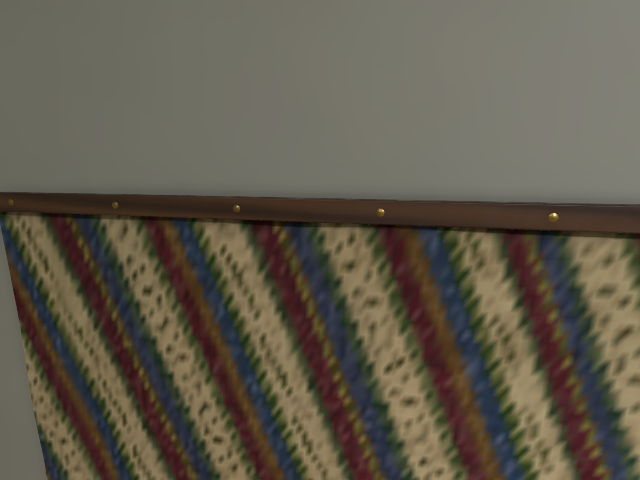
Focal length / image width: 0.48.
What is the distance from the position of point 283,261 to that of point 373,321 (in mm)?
148

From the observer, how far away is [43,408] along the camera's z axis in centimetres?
58.6

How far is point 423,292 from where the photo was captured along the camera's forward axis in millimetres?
410

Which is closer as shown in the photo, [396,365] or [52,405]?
[396,365]

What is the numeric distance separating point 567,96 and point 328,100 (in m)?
0.270

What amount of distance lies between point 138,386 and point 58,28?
0.562 m

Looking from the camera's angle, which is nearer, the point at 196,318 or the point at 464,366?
the point at 464,366

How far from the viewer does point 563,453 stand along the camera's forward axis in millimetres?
416

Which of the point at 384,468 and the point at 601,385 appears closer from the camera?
the point at 601,385

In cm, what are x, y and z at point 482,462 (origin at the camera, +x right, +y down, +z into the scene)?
(22.5, 30.8, 44.0)

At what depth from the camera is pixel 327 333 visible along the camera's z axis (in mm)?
452

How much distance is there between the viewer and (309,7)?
387 mm

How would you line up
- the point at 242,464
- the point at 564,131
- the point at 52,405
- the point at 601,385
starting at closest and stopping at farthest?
the point at 564,131 < the point at 601,385 < the point at 242,464 < the point at 52,405

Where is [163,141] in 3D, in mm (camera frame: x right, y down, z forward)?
(-225, -142, 458)

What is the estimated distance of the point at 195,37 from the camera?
0.421m

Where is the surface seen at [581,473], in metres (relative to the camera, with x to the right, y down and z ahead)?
(0.342, 0.305, 0.415)

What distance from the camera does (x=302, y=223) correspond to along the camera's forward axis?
0.430m

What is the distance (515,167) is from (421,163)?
0.107 m

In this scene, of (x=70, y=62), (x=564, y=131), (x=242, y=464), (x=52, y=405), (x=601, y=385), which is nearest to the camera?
(x=564, y=131)

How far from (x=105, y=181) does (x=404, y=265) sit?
0.463 m

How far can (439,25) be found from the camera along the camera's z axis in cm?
36.4

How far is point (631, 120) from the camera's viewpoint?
346 mm

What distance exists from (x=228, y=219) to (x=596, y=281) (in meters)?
0.465
